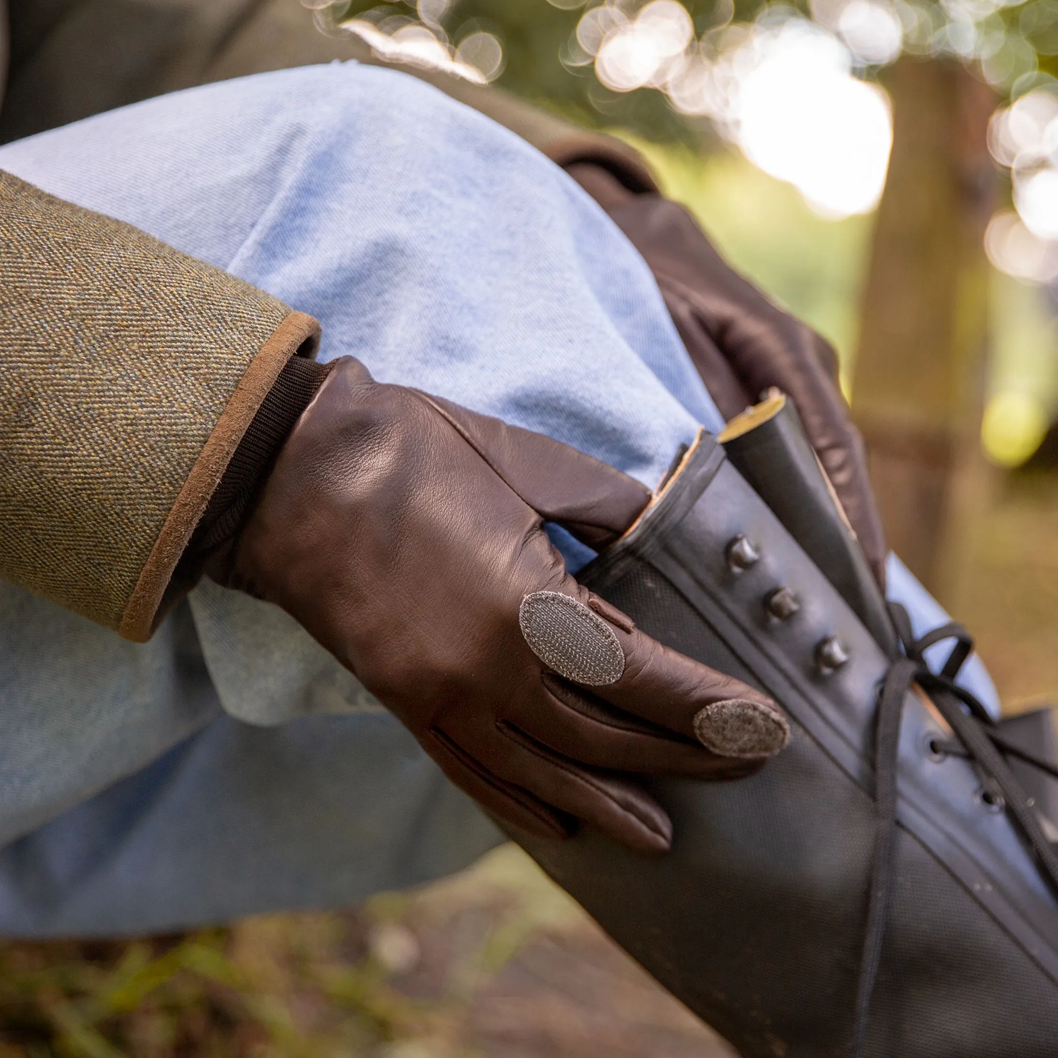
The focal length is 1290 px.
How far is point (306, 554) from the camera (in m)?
0.39
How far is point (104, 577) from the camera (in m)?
0.38
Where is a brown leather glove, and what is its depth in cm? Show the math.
Pixel: (489, 607)
Endpoints: (290, 434), (734, 777)
Size in pixels = sqrt((734 - 290)^2 + (777 - 434)^2) = 561 px
Real size ≈ 17.0 cm
Depth = focal length * real size / size in pixels = 1290 * 17.0 / 561 = 39.1 cm
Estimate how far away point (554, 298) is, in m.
0.43
